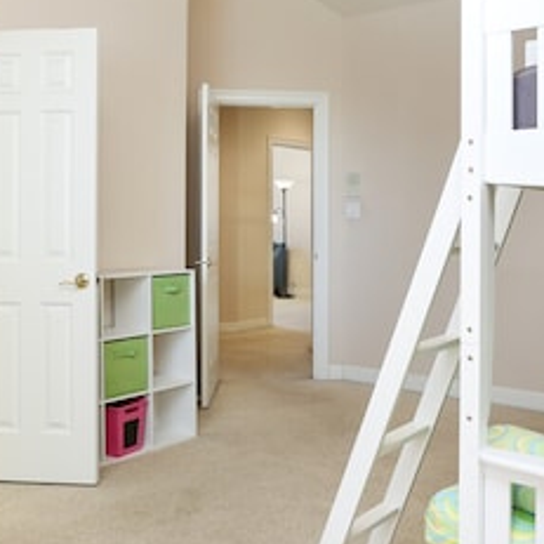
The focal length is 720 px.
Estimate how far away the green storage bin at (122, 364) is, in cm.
356.1
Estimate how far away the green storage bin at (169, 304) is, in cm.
381.2
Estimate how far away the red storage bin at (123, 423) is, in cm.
355.0
